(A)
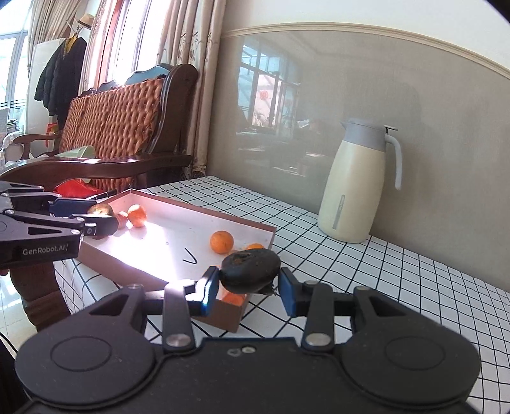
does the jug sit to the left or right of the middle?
right
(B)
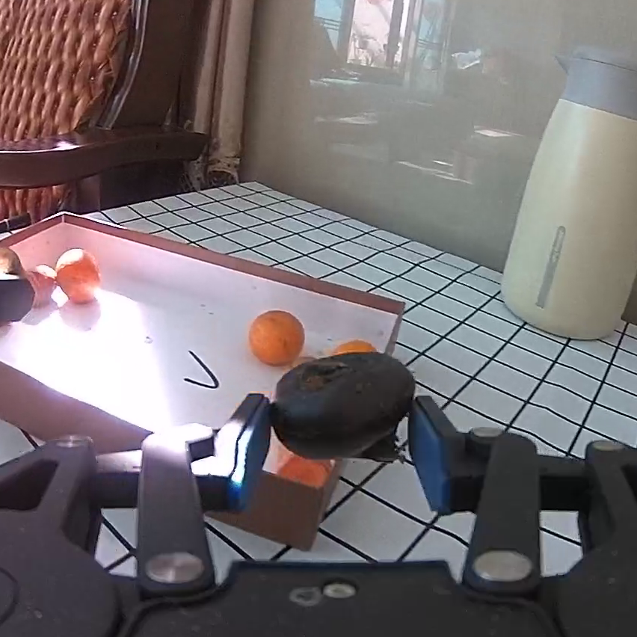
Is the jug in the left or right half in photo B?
right
